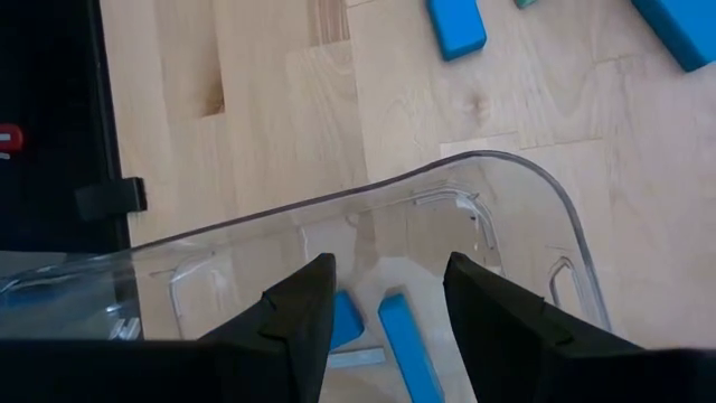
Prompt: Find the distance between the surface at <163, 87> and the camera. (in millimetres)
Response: 263 mm

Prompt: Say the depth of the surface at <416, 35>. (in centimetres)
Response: 22.8 cm

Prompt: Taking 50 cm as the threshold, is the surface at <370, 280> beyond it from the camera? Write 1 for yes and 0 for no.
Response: 0

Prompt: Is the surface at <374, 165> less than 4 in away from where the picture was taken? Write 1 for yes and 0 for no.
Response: 0

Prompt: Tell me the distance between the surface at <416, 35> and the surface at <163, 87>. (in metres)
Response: 0.183 m

